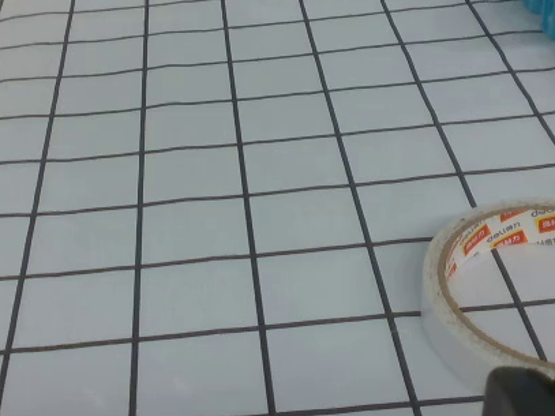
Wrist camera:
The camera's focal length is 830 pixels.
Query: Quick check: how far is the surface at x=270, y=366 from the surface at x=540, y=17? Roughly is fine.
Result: Approx. 30cm.
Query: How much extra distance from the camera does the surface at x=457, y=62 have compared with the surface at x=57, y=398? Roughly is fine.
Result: Approx. 17cm.
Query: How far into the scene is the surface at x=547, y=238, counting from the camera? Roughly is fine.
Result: Approx. 34cm.
